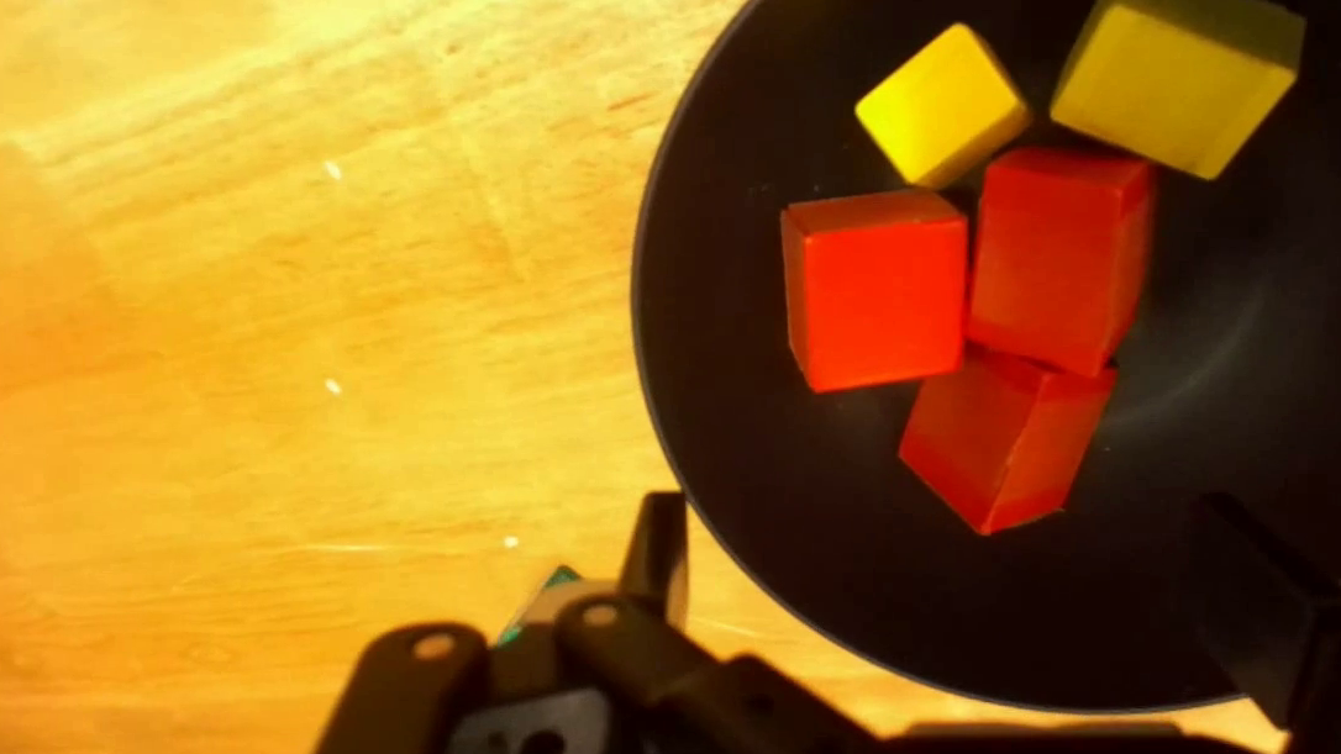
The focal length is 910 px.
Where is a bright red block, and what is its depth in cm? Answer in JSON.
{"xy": [1002, 423], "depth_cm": 20.1}
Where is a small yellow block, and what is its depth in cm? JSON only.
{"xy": [941, 112], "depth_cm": 18.1}
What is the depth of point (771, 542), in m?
0.20
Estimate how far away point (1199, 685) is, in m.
0.19
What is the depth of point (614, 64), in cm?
22.4
